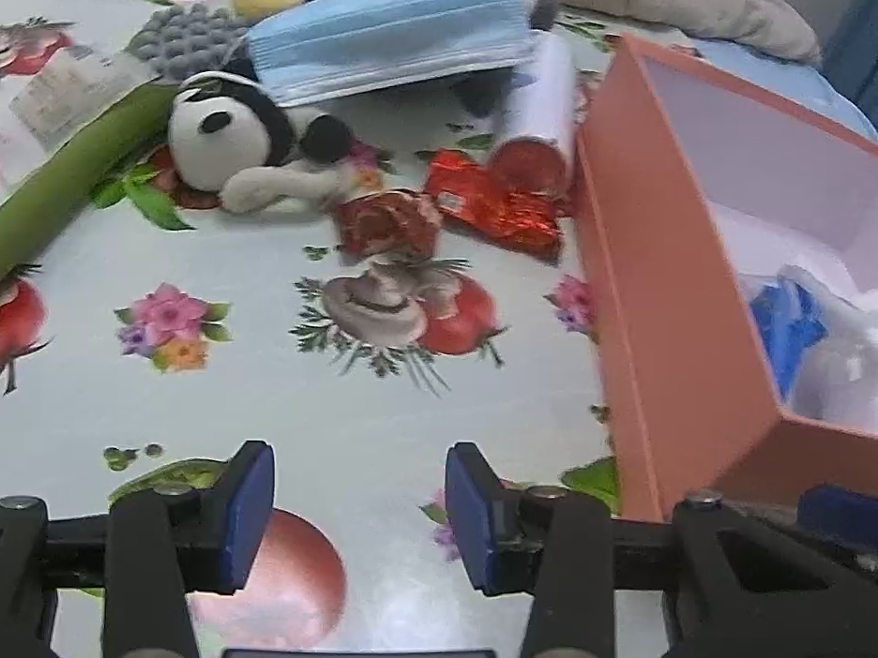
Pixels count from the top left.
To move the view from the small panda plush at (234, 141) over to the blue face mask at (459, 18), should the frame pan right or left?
right

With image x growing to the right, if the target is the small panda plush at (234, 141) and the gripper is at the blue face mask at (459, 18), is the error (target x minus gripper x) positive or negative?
negative

